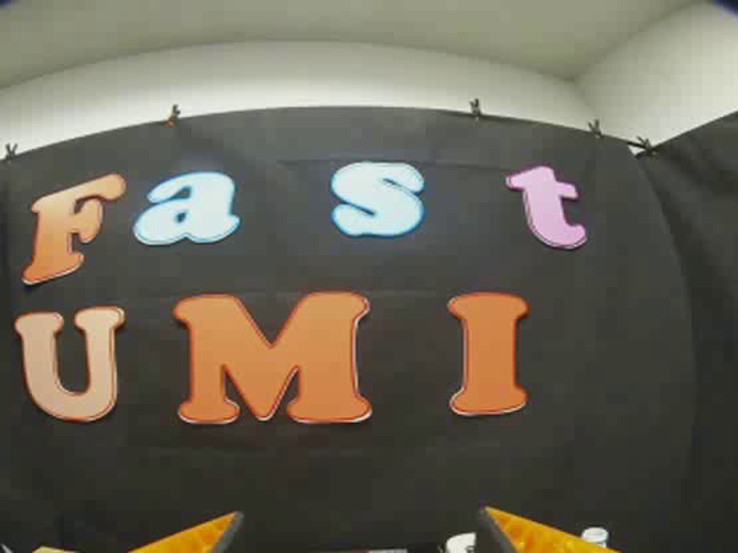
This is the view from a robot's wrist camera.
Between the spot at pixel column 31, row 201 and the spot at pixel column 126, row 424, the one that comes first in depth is the spot at pixel column 126, row 424.
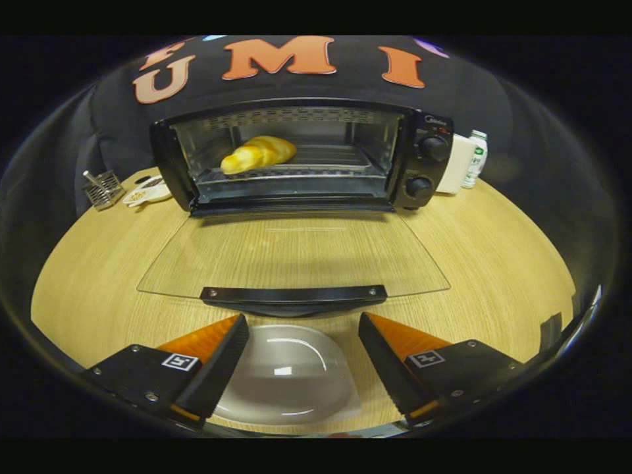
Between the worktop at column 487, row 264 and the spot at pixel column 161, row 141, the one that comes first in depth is the spot at pixel column 161, row 141.
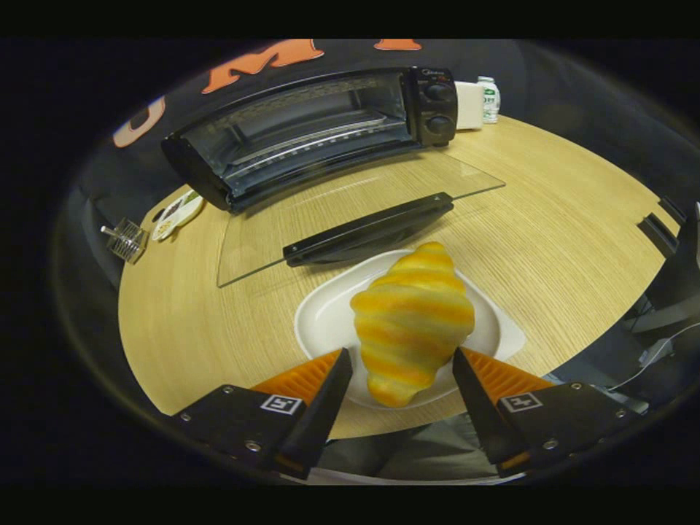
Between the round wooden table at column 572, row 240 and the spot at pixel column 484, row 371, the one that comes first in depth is the spot at pixel column 484, row 371.
